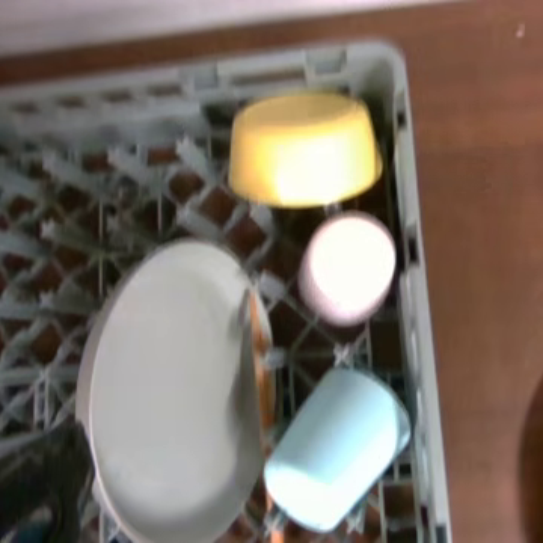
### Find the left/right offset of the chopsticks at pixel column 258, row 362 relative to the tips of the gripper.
left by 54 mm

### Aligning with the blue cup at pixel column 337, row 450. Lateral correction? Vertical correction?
right by 2 mm, down by 158 mm

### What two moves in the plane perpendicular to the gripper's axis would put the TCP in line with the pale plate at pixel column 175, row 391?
left by 100 mm, down by 131 mm

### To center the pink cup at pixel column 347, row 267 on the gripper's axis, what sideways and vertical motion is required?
right by 9 mm, down by 64 mm

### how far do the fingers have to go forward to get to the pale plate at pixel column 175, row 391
174 mm

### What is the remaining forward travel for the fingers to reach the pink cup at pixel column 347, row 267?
214 mm

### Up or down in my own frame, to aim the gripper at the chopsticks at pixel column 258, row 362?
down

